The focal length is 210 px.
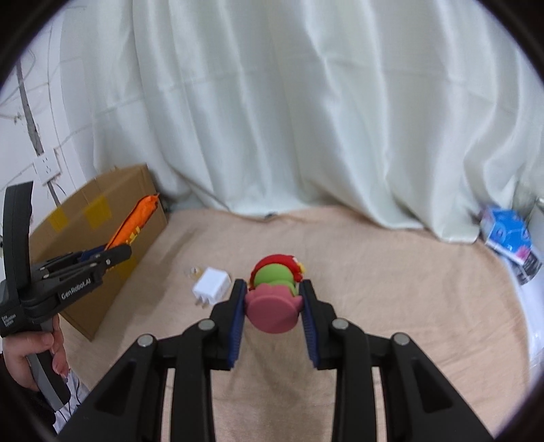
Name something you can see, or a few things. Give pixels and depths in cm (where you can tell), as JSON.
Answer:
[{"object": "toy keychain", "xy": [275, 289]}, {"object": "blanket", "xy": [374, 272], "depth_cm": 26.6}]

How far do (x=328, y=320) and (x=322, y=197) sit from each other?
32.6 centimetres

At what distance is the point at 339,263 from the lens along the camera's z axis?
293 mm

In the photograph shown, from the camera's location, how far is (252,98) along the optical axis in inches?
12.02

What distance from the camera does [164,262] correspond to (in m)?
0.35

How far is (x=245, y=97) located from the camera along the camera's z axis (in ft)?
1.00

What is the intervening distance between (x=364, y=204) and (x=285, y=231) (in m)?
0.14

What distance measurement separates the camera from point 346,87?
213 millimetres

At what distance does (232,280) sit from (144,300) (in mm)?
154

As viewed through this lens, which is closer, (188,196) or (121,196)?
(121,196)

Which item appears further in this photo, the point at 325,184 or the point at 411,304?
the point at 325,184

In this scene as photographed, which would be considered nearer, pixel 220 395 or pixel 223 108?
pixel 220 395

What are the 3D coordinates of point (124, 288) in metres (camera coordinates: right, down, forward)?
(-0.272, 0.107, 0.306)

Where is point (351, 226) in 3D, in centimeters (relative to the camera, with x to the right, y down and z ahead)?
(13.9, -0.8, 35.3)

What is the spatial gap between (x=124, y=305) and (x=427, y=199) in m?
0.54

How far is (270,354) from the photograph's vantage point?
0.20 metres

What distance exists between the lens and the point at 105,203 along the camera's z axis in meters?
0.26

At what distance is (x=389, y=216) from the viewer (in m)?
0.32
